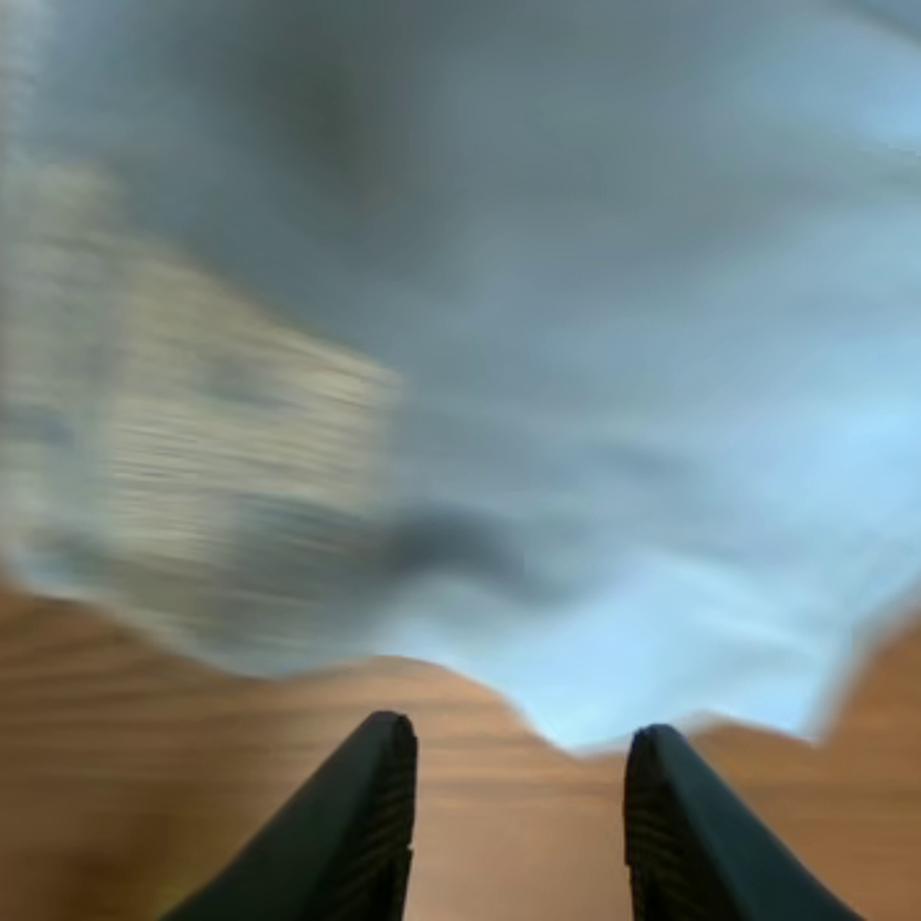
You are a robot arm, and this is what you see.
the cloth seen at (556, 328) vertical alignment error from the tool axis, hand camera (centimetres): 1.2 up
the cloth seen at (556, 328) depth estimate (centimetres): 20.3
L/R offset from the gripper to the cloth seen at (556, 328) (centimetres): 0.8 right
